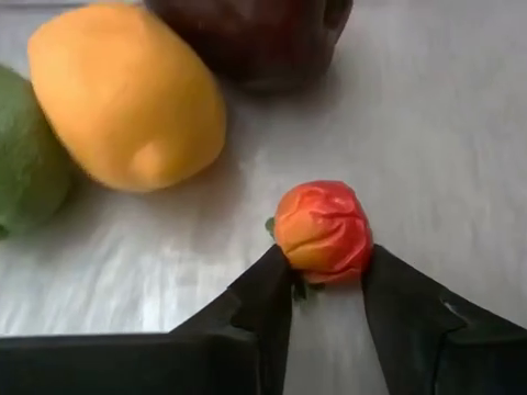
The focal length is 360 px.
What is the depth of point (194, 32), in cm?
11.4
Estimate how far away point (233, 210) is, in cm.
12.7
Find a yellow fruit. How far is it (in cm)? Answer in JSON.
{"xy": [129, 93], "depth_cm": 9.3}
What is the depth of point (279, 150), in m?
0.140
